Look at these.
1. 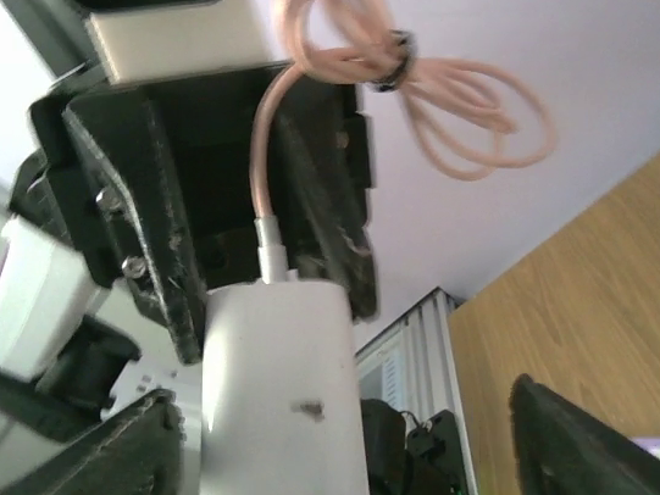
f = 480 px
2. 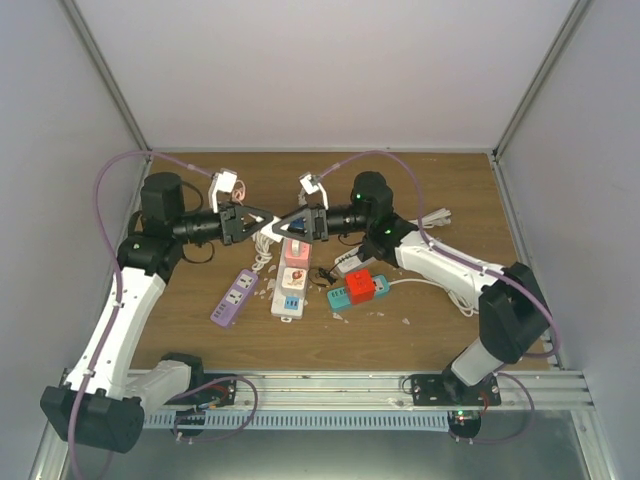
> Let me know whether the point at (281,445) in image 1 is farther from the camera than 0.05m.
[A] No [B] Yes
B
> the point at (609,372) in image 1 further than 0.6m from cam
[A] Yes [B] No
B
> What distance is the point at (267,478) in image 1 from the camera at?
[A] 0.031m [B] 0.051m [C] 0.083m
C
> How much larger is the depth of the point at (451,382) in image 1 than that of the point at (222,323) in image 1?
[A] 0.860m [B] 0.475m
B
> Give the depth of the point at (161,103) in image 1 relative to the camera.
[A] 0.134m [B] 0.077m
A
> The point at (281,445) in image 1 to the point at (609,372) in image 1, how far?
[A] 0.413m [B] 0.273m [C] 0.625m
A
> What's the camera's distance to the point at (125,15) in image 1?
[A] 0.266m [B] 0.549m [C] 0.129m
C
